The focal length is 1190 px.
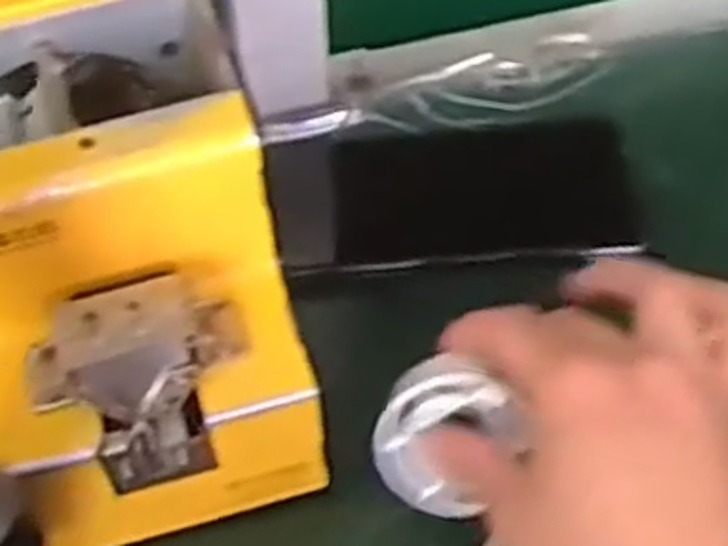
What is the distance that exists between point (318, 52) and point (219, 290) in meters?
0.17

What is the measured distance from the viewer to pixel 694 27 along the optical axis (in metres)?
0.58

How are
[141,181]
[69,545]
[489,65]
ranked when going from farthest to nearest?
[489,65]
[69,545]
[141,181]

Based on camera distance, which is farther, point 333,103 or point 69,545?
point 333,103

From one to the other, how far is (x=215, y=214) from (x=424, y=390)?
0.322 feet

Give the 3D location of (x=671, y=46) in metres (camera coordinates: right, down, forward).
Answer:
(0.143, -0.105, 0.574)

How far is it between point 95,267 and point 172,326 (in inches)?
1.41

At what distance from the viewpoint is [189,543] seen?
45.3 centimetres

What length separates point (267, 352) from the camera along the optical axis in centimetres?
40.7

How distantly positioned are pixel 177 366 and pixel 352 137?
196 millimetres

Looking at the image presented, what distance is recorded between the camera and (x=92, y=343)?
38.4 centimetres

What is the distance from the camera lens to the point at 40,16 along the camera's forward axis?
418 mm

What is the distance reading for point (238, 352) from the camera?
1.333 feet

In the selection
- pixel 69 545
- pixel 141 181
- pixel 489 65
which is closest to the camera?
pixel 141 181

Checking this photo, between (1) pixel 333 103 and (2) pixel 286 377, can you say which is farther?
(1) pixel 333 103

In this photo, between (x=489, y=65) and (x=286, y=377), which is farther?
(x=489, y=65)

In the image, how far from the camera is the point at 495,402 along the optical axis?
0.42m

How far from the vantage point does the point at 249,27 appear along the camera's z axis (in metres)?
0.51

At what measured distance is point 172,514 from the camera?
43.2 centimetres

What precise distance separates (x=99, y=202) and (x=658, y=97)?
0.29m

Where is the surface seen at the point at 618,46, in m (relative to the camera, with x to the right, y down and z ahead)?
(0.118, -0.105, 0.569)

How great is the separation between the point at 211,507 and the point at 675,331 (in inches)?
6.97

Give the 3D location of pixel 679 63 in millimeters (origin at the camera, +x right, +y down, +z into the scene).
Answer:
(146, -97, 570)
